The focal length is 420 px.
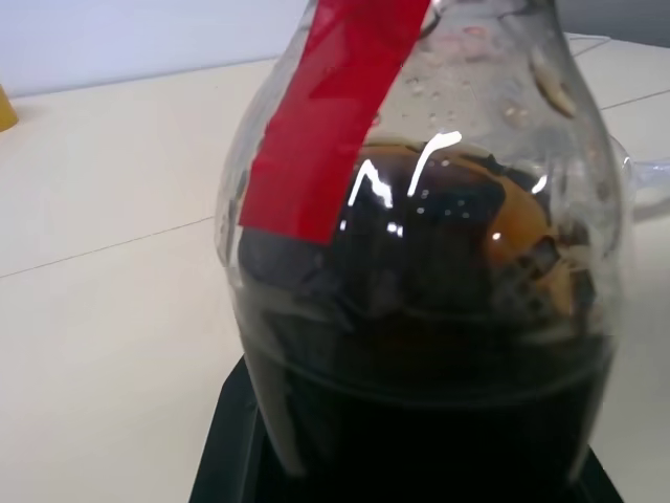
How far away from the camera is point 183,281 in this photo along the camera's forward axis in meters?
0.220

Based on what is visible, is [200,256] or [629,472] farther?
[200,256]

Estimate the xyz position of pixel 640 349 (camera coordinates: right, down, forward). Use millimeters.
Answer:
(127, 41, 170)

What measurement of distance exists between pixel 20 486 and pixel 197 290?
4.01 inches

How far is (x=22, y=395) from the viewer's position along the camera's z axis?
168mm

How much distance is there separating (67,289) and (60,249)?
4.3 cm

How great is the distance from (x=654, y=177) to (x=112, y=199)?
37.1cm

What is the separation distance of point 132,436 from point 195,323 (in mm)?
56

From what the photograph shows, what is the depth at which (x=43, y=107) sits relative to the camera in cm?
48.6

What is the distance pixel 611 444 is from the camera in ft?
0.461

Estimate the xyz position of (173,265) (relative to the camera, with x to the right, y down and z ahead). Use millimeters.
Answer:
(-90, 8, 231)

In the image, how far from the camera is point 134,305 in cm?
20.7

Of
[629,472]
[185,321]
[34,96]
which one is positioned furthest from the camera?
[34,96]

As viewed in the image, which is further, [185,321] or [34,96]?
[34,96]

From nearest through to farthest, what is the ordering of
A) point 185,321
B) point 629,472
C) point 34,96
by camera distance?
point 629,472, point 185,321, point 34,96

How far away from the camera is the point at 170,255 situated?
0.785ft

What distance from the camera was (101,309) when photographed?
20.5cm

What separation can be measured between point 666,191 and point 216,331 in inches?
10.92

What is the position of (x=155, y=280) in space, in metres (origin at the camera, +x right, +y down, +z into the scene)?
(-0.096, 0.015, 0.222)

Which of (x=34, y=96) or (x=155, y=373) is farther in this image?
(x=34, y=96)

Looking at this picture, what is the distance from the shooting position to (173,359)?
0.586 ft

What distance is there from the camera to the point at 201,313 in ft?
0.655
